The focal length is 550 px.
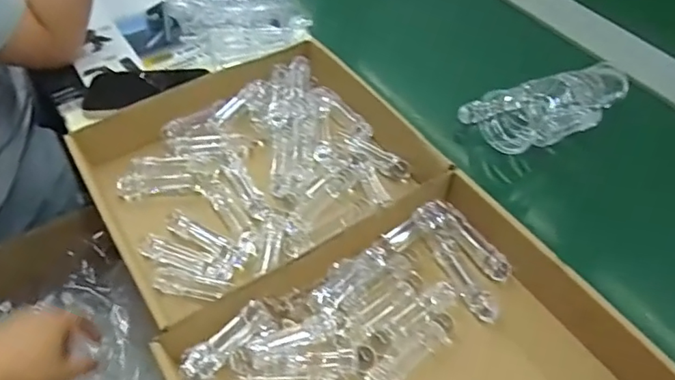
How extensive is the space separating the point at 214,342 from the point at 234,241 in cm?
11.4

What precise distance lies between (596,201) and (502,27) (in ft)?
1.256

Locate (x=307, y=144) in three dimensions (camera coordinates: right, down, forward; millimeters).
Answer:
(-34, -51, 607)

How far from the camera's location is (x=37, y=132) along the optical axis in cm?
84.3

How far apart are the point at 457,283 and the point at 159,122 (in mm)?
370

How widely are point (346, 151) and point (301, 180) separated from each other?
0.213 feet

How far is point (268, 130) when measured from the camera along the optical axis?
625mm

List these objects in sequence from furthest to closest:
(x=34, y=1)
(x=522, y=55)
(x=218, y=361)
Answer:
(x=522, y=55) > (x=34, y=1) > (x=218, y=361)

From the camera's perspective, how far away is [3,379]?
392 mm

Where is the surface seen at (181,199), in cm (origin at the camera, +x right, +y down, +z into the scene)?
(-16.6, 1.0, 58.1)

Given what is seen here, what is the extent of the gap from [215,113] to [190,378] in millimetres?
317

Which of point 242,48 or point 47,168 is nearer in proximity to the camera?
point 242,48

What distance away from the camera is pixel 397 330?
1.519 feet

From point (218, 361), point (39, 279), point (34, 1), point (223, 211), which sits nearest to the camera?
point (218, 361)

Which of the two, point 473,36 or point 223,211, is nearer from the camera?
point 223,211

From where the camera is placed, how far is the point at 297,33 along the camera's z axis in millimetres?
681

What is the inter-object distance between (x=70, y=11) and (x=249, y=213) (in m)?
0.375

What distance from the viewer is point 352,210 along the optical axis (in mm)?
547

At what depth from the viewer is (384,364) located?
0.447 m

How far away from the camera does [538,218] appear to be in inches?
45.58

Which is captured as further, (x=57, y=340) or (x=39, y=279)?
(x=39, y=279)

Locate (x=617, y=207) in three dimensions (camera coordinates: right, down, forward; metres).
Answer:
(0.528, 0.033, 1.027)

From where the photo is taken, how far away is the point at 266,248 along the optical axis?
0.518m
